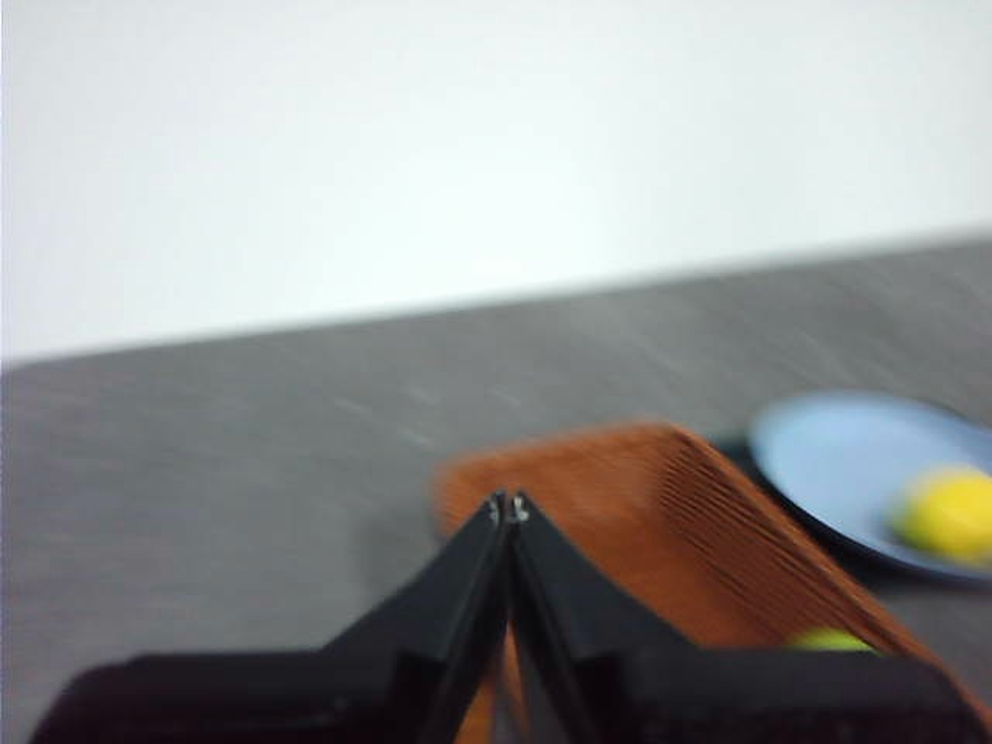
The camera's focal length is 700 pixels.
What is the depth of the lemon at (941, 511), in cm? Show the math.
Physical size: about 6.0 cm
Endpoints: (941, 468), (941, 555)
Apparent size = 555 - 468 = 87 px
Distance = focal length * physical size / apparent size = 700 * 6.0 / 87 = 48.3 cm
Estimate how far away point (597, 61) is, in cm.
76.1
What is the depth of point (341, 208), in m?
0.750
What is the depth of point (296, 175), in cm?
72.3
